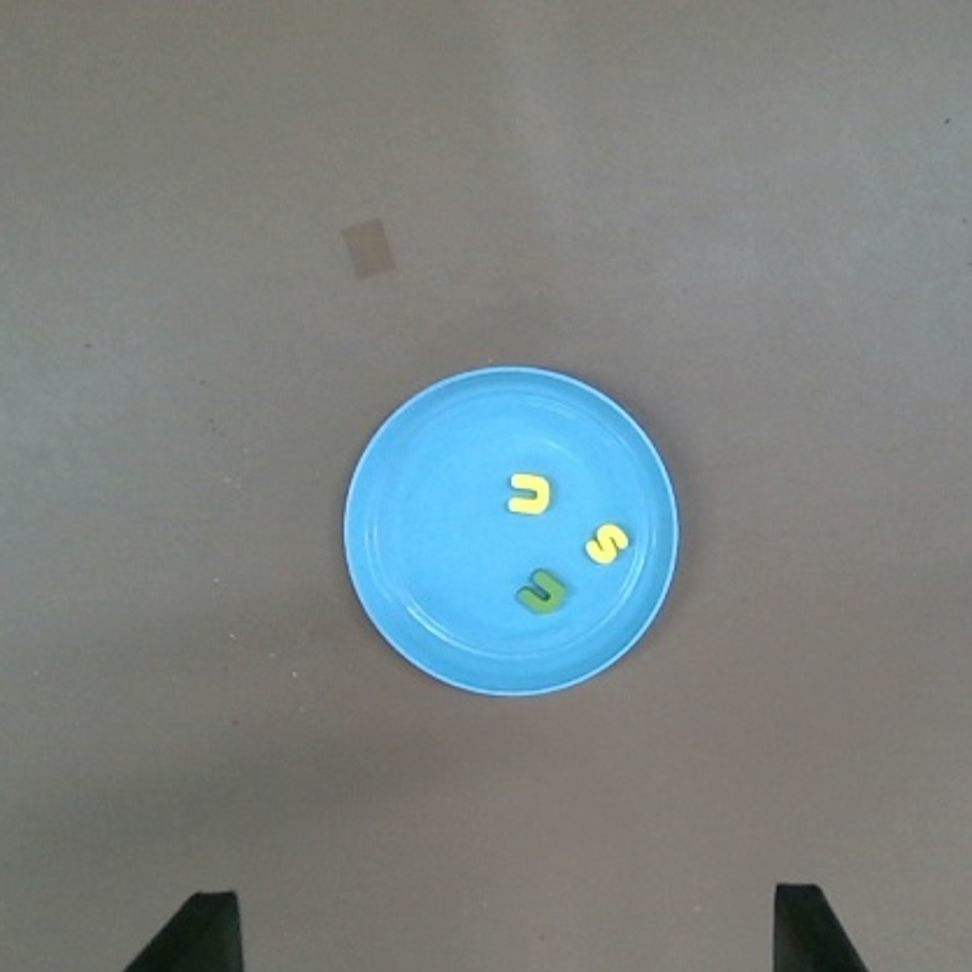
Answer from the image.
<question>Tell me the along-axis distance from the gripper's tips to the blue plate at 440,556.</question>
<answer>39.4 centimeters</answer>
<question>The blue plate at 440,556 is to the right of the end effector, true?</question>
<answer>no</answer>
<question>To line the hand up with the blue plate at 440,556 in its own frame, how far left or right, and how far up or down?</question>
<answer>left: 7.0 centimeters, up: 3.5 centimeters</answer>
